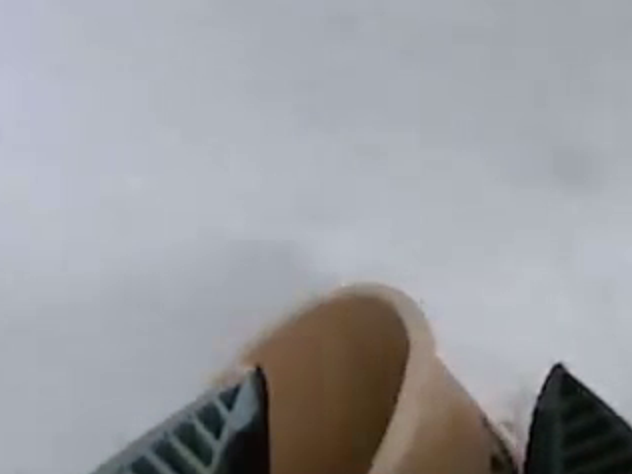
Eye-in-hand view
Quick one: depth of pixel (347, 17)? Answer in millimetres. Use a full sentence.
Pixel (347, 17) lies at roughly 142 mm from the camera.
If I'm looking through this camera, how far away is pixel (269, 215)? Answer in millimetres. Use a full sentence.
The camera is separated from pixel (269, 215) by 154 mm.
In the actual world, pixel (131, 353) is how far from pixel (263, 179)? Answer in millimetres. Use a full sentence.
Between pixel (131, 353) and pixel (263, 179), the distance is 42 mm.
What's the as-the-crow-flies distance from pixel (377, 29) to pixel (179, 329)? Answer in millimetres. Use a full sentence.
The distance of pixel (377, 29) from pixel (179, 329) is about 63 mm.
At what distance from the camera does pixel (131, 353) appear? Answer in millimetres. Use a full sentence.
The range from the camera to pixel (131, 353) is 165 mm.
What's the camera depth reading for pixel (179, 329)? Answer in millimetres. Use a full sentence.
Pixel (179, 329) is at a depth of 163 mm.
